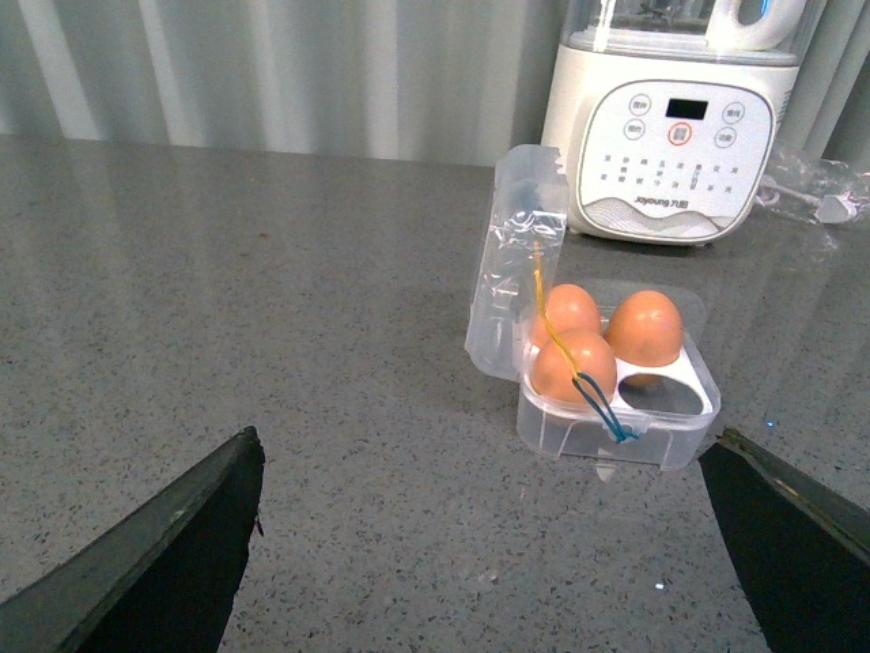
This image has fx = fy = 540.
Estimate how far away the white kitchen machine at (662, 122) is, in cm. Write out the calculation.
Real size ≈ 19.7 cm
Endpoints: (545, 122), (778, 122)
Apparent size = 778 - 545 = 233 px
Distance = focal length · real size / apparent size = 540 · 19.7 / 233 = 45.7 cm
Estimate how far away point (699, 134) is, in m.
0.455
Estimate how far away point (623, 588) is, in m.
0.229
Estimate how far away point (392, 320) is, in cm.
40.1
